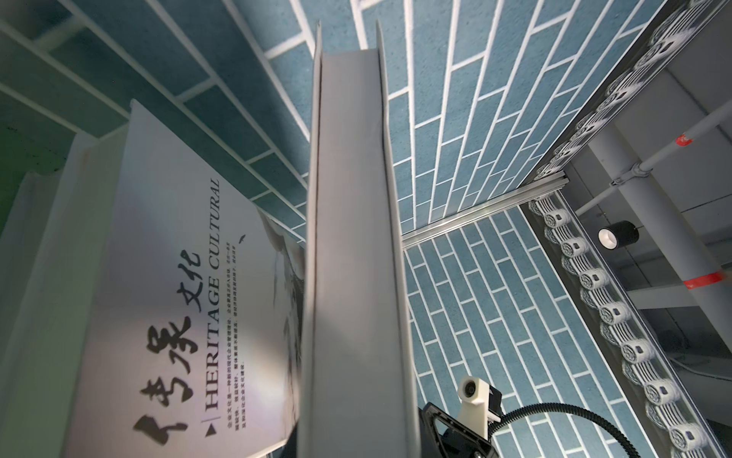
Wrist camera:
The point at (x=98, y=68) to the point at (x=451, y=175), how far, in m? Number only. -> 0.483
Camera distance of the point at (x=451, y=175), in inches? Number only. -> 19.5
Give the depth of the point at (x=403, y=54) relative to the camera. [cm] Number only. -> 24.2
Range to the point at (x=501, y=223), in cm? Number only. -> 70.2
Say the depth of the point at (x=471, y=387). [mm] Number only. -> 338
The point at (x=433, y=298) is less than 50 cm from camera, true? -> nope
